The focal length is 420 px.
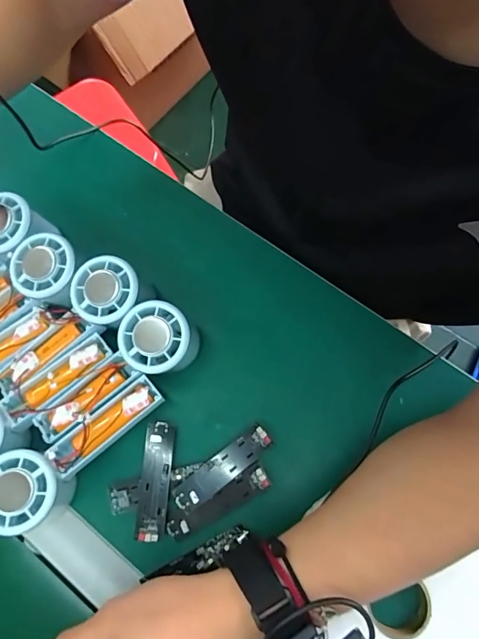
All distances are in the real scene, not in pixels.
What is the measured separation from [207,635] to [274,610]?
4.3cm

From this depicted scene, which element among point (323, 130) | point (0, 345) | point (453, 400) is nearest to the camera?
point (323, 130)

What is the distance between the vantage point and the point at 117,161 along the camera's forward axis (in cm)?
44.2

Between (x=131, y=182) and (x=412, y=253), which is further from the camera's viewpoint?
(x=131, y=182)

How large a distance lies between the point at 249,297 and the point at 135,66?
2.988 ft

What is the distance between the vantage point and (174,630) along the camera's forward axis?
256 mm

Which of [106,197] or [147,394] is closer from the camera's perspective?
[147,394]

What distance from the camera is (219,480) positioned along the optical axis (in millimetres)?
350

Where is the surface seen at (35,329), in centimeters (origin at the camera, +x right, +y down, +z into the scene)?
(-18.0, 0.9, 36.8)

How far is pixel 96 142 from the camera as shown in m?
0.447

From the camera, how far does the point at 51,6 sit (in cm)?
34.7

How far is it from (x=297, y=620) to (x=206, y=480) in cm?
12.6

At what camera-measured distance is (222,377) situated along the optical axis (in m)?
0.384

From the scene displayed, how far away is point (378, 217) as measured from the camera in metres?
0.294

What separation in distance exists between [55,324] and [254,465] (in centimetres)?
21.1

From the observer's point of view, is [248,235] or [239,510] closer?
[239,510]

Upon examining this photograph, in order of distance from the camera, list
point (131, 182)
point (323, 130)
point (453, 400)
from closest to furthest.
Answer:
point (323, 130), point (453, 400), point (131, 182)

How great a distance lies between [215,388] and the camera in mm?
381

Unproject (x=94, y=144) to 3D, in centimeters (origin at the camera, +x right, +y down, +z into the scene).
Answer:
(-15.6, -18.9, 44.8)

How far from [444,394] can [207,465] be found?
0.668 feet

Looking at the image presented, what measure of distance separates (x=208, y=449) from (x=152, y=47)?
1.035 metres

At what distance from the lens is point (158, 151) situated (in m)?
0.816

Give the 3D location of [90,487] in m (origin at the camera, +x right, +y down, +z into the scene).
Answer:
(-0.127, 0.143, 0.357)
